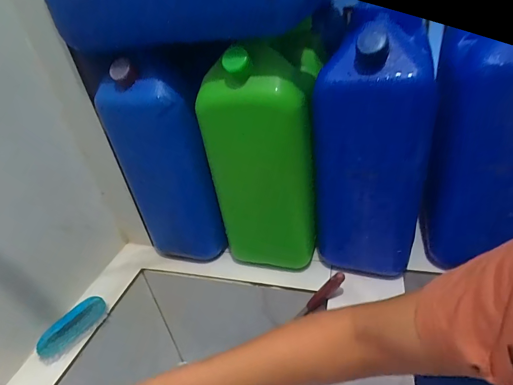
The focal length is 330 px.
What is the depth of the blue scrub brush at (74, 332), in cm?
58.2
